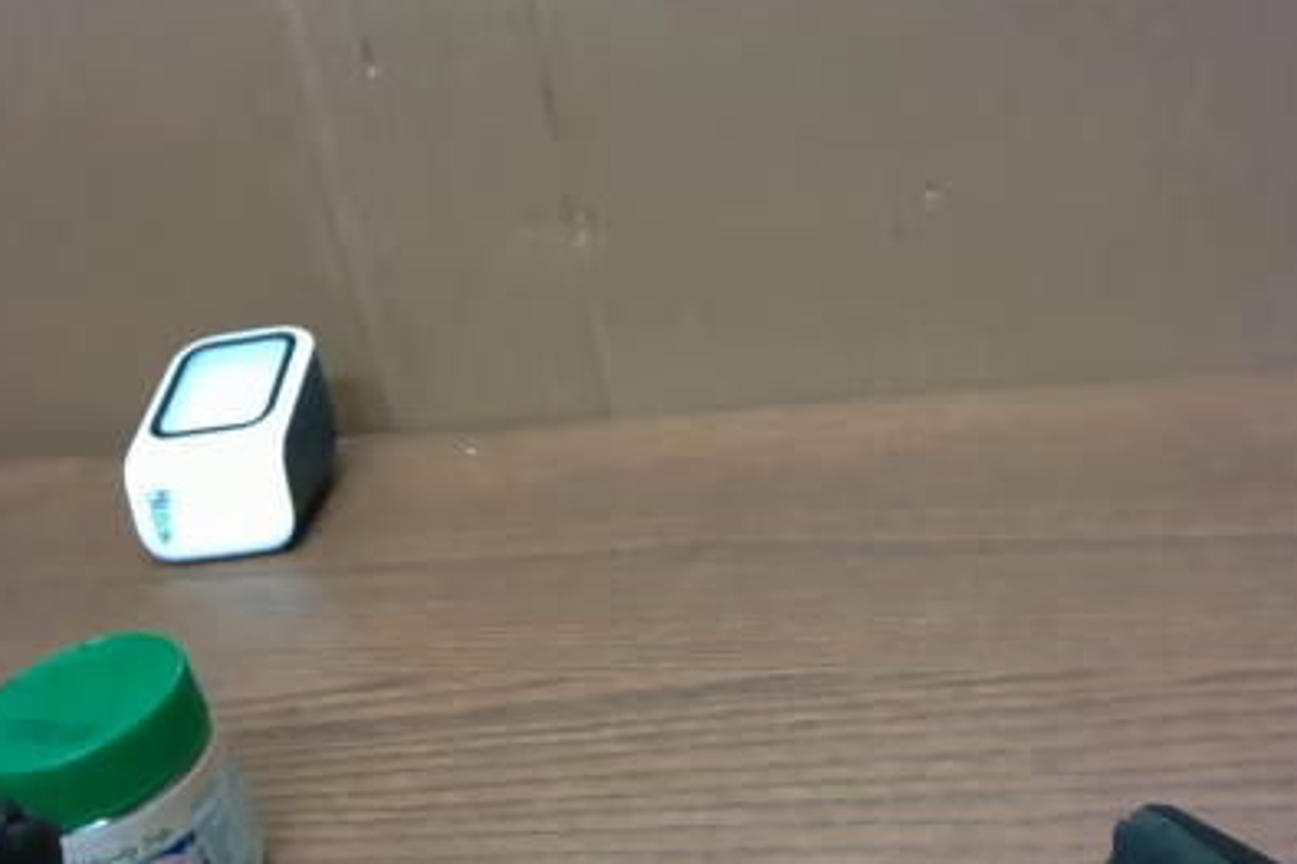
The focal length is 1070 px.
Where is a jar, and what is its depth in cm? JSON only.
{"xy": [90, 737], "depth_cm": 29.9}
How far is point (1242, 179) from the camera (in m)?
0.526
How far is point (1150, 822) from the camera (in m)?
0.088
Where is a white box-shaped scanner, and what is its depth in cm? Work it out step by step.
Pixel: (228, 468)
Endpoints: (129, 455), (334, 432)
Size in the image = sqrt((334 - 129)^2 + (455 - 432)^2) = 206 px
Actual size ≈ 11.2 cm
Distance = focal length * actual size / size in the image = 1070 * 11.2 / 206 = 58.2 cm
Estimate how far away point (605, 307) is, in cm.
62.9
